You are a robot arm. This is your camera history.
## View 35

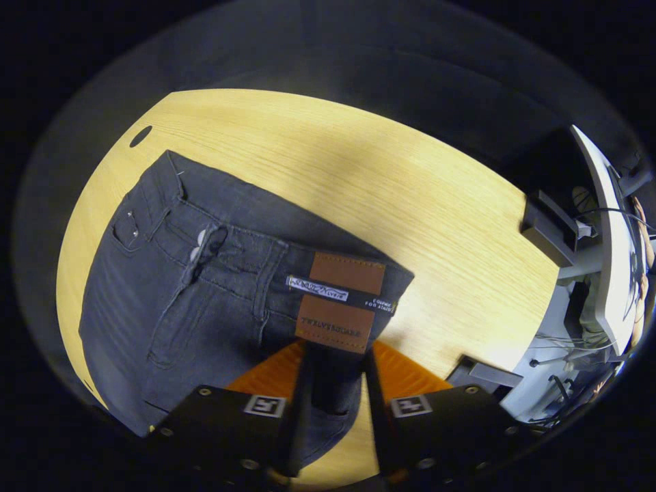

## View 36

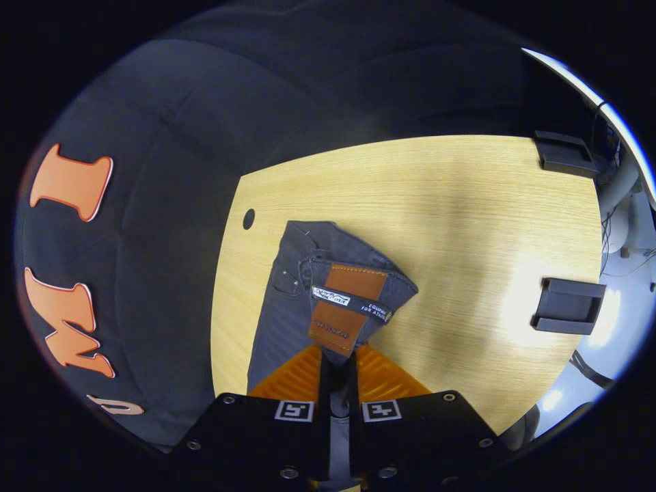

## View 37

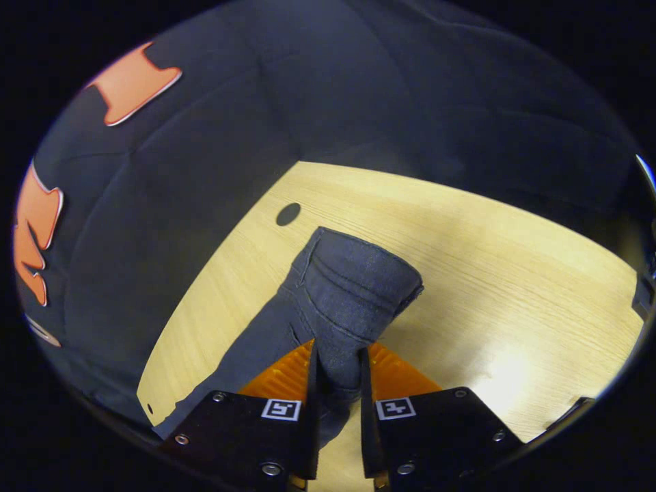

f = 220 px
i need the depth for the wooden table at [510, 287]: 16cm
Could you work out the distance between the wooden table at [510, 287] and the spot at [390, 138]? 56cm
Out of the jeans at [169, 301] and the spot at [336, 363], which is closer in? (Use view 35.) the spot at [336, 363]
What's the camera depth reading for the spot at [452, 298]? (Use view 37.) 19cm
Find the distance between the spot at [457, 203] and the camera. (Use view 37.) 25cm
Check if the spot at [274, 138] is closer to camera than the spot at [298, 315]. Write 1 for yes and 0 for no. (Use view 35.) 0
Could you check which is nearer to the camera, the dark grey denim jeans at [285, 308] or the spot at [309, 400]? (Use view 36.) the spot at [309, 400]
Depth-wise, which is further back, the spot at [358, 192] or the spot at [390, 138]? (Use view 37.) the spot at [390, 138]
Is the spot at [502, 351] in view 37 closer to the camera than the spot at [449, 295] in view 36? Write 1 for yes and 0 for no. 1
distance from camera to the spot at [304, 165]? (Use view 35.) 18cm
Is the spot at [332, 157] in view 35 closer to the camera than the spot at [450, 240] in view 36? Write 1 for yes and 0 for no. 1
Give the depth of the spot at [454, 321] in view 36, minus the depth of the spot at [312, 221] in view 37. -18cm
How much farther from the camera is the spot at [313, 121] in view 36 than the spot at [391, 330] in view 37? 43cm
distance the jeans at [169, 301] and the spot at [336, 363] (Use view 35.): 15cm
